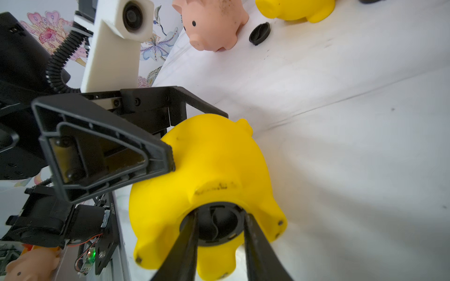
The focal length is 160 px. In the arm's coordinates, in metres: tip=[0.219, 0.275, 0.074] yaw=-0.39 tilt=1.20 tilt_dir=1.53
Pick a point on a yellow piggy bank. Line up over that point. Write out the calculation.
Yellow piggy bank: pixel (288, 10)
Where the gripper would land: (220, 224)
Error right in the image ≈ 0.079 m
Error up in the image ≈ 0.194 m
Image right, in the arm's axes = (cos(yaw), sin(yaw)) = (cos(-0.39), sin(-0.39)) = (0.925, -0.380)
Image up, in the arm's axes = (-sin(yaw), cos(yaw)) = (0.380, 0.925)
Move = error right × image right + error up × image up = 0.079 × (0.925, -0.380) + 0.194 × (0.380, 0.925) = (0.147, 0.149) m
Goal = tip + move = (0.219, 0.275) + (0.147, 0.149) = (0.366, 0.424) m
Distance to move = √(0.147² + 0.149²) = 0.209 m
Lined up before moving (within 0.02 m)? 0.209 ≥ 0.02, so no
